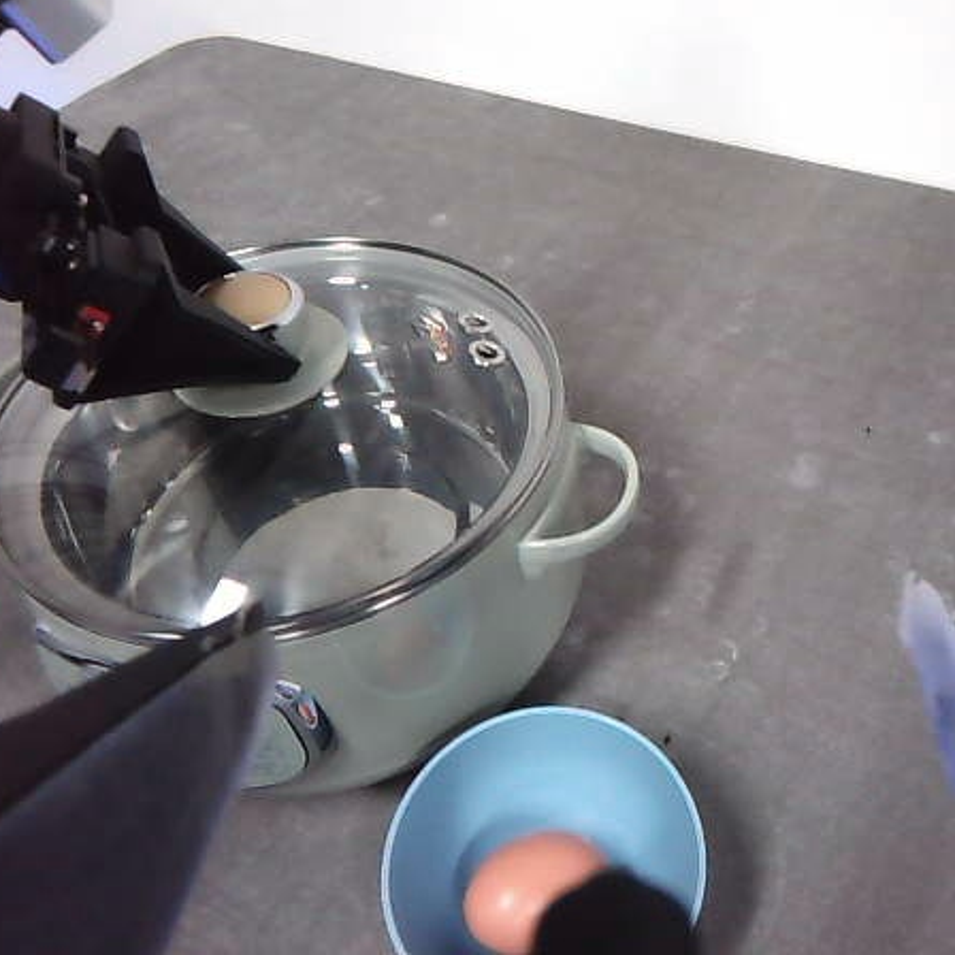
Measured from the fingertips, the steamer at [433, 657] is 258mm away.
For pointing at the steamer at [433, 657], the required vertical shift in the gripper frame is down.
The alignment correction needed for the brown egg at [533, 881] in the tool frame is 24mm to the left and 217mm down.
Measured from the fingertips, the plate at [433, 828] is 290mm away.
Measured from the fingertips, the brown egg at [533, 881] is 275mm away.
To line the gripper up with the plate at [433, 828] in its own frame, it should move 65mm to the left and 211mm down.
